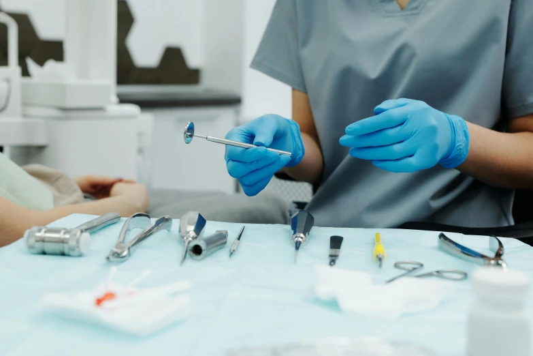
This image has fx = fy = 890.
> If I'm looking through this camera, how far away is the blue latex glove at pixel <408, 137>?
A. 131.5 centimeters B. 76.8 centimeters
A
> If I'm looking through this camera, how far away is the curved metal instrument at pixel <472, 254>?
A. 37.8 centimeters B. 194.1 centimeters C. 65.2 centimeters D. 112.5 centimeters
D
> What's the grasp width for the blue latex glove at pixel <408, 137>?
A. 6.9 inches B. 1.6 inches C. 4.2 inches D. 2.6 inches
C
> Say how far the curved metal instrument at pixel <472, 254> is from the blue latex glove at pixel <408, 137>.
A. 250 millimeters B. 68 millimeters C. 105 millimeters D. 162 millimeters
A
